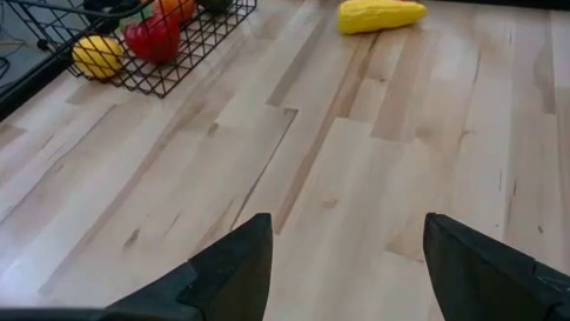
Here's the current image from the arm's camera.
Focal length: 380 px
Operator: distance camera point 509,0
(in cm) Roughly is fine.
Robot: 51
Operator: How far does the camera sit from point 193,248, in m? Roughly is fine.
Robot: 0.34
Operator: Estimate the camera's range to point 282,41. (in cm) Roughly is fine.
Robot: 54
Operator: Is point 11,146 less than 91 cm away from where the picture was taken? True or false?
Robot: true
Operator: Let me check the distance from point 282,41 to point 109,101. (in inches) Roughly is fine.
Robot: 9
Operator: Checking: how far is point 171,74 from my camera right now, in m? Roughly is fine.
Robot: 0.52
